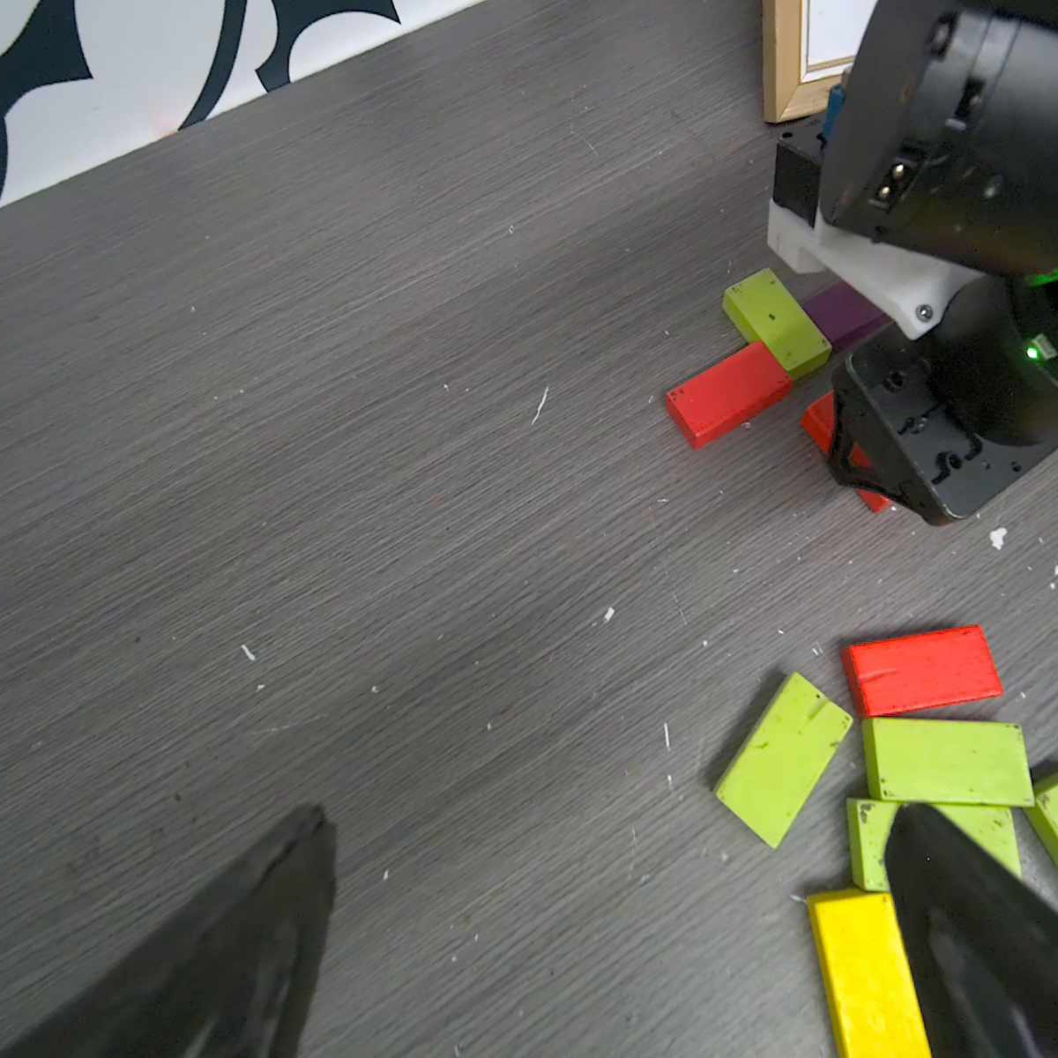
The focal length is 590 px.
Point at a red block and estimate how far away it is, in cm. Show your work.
Location: (929, 670)
Opposite edges: (850, 684), (992, 659)
Apparent size = sqrt((992 - 850)^2 + (684 - 659)^2) = 144 px
Physical size ≈ 6.1 cm
Distance = focal length * physical size / apparent size = 590 * 6.1 / 144 = 25.0 cm
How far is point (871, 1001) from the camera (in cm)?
21.2
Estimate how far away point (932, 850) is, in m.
0.085
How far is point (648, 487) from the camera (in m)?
0.306
